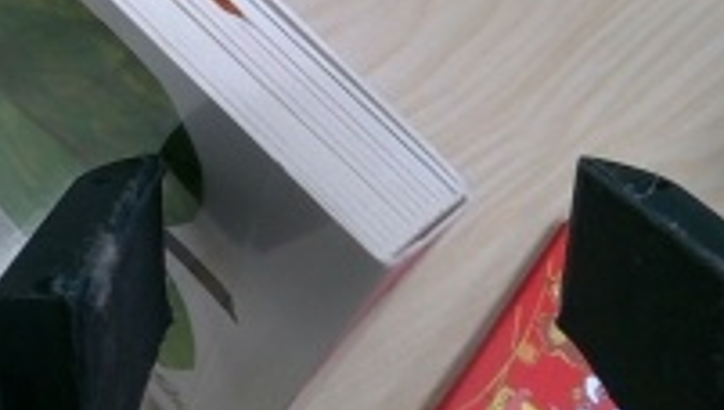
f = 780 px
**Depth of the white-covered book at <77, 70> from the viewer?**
88mm.

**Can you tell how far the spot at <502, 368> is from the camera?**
215mm.

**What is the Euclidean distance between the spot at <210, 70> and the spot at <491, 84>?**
216mm.

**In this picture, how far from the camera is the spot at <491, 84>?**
291mm.

